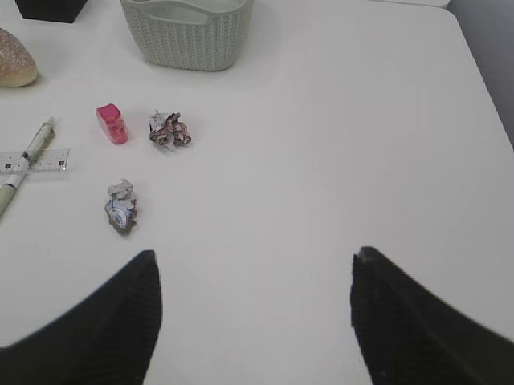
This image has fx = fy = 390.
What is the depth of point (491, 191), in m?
0.421
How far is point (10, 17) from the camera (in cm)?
55.5
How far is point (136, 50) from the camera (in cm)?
52.8
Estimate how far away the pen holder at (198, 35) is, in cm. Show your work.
True size ~ 13.5 cm
Opposite edges: (132, 35), (246, 35)
Size in pixels = 246 - 132 = 114 px
Depth = focal length * true size / size in pixels = 390 * 13.5 / 114 = 46.2 cm
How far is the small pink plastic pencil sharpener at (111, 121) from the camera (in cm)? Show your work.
True size ~ 4.1 cm
Opposite edges: (105, 106), (120, 143)
Size in pixels = sqrt((120 - 105)**2 + (143 - 106)**2) = 40 px
Depth = focal length * true size / size in pixels = 390 * 4.1 / 40 = 40.0 cm
